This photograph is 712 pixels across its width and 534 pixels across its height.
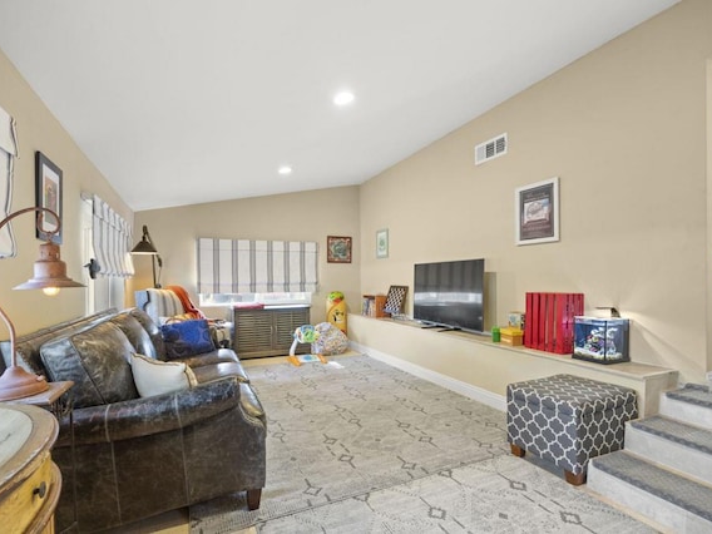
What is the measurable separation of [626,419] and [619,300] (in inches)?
33.4

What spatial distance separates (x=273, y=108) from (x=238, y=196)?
118 inches

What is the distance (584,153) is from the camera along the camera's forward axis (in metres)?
2.91

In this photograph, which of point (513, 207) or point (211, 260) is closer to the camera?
point (513, 207)

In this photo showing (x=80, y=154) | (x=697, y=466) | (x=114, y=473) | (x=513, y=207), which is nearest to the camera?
(x=114, y=473)

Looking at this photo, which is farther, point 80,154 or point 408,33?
point 80,154

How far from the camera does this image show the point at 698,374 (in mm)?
2299

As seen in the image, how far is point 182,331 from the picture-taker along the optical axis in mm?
3395

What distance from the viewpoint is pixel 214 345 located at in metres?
3.70

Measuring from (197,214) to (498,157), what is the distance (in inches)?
163

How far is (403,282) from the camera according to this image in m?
5.21

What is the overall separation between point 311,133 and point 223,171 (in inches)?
46.5

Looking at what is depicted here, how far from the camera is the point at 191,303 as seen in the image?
186 inches

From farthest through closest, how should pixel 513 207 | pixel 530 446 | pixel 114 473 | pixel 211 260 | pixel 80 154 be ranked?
pixel 211 260
pixel 513 207
pixel 80 154
pixel 530 446
pixel 114 473

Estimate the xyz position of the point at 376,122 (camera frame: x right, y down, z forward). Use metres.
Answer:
(0.19, -1.40, 3.53)

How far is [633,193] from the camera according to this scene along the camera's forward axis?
2619 millimetres

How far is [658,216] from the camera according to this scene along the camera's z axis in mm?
2489

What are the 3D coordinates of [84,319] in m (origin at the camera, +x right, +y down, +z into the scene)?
(-1.91, 0.37, 2.48)

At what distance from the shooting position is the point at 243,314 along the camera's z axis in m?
5.28

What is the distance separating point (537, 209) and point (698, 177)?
3.57ft

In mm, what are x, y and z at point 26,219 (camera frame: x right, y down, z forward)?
(-1717, -245, 1823)

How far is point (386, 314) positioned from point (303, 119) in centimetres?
323

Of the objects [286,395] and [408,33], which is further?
[286,395]
